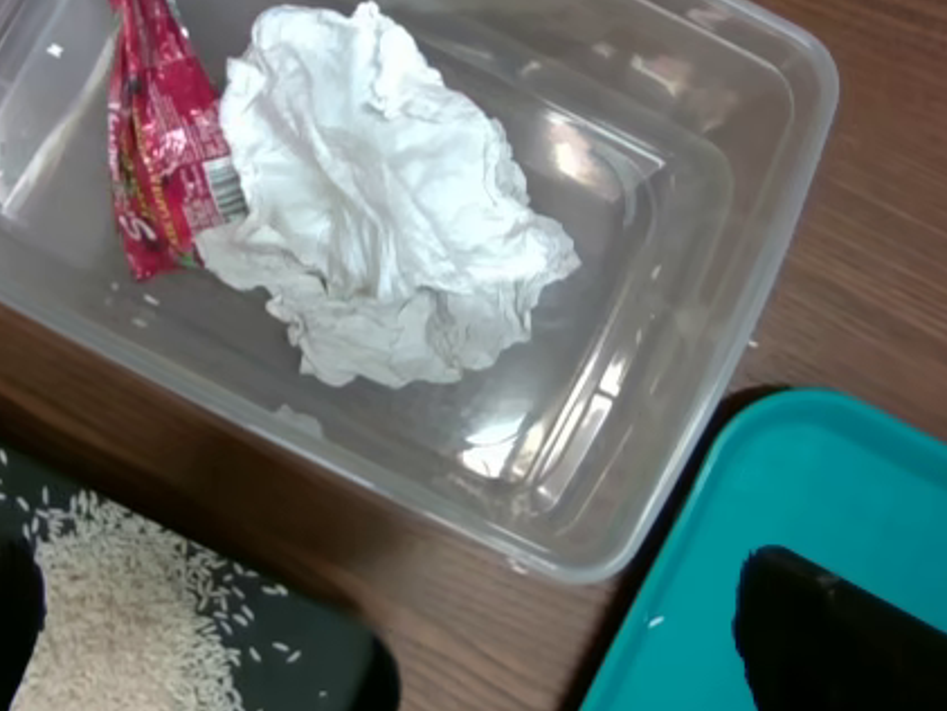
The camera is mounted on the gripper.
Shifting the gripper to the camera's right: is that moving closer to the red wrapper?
no
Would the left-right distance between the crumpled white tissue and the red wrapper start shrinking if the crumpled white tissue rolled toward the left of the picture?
yes
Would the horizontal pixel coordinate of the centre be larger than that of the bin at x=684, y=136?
no
